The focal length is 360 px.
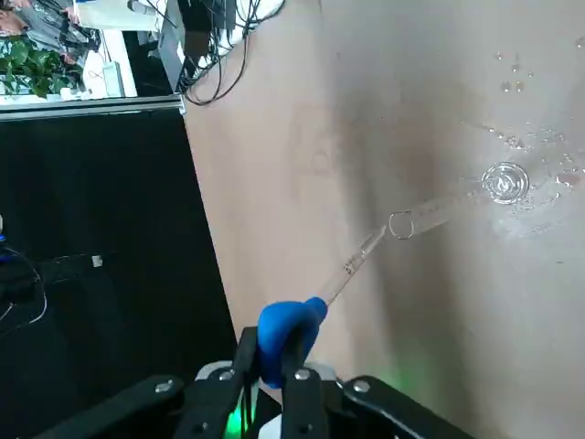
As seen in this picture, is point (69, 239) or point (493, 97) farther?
point (69, 239)

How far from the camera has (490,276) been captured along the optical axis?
54.7 cm

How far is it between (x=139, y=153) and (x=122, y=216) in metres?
0.24

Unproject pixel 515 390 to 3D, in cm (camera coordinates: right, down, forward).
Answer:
(35.3, 26.9, 55.9)

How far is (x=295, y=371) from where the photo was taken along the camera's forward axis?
0.11 metres

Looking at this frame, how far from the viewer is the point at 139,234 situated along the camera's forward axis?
129.8 cm

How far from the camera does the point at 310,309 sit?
152mm

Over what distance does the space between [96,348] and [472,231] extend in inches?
48.51

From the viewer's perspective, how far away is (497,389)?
583mm

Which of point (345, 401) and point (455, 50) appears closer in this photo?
point (345, 401)

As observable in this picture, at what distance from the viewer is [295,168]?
2.899 ft

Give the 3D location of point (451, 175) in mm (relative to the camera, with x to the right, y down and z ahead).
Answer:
(249, -73, 559)

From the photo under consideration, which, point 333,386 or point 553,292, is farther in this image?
point 553,292

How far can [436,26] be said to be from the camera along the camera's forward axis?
519 mm

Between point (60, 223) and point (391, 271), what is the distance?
1.06m

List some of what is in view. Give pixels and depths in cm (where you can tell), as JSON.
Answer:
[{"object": "pipette", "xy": [352, 265]}, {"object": "blue bulb", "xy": [284, 334], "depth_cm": 13.7}]

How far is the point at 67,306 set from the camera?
1160 mm
